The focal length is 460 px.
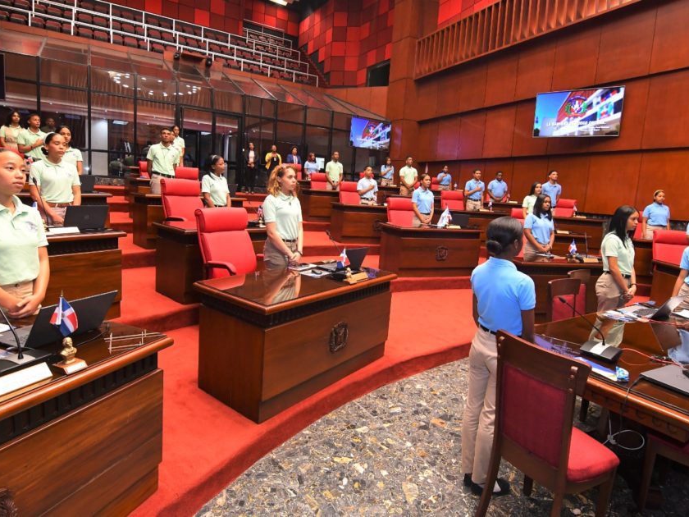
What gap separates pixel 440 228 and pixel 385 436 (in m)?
3.57

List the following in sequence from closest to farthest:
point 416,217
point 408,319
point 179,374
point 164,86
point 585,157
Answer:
point 179,374, point 408,319, point 416,217, point 585,157, point 164,86

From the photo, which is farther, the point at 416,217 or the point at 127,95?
the point at 127,95

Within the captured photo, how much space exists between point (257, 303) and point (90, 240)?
1744 mm

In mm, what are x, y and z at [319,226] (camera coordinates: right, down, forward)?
(-419, -547, 7803)

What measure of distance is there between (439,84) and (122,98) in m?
7.71

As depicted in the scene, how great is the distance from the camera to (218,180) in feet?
16.0

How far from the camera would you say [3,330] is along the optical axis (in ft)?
5.33

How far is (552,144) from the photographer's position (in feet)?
30.1

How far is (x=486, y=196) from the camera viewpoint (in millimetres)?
10225

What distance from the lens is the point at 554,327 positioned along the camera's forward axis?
249 cm

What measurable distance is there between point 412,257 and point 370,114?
937 centimetres

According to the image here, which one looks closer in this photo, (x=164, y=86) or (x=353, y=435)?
(x=353, y=435)

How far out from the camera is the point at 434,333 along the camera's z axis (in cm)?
410

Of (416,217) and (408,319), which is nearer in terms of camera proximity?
(408,319)

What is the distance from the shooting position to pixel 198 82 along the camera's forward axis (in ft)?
35.7

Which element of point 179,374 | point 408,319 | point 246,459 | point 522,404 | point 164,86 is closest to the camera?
point 522,404

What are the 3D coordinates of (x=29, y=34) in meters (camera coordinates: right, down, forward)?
(-7.24, -5.17, 10.72)

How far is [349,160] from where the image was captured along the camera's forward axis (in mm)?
13218

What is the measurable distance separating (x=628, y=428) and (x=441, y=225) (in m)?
3.72

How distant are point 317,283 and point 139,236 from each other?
3.20 m

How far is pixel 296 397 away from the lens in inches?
105

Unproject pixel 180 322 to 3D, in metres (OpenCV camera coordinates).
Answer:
(-1.29, 0.50, 3.63)
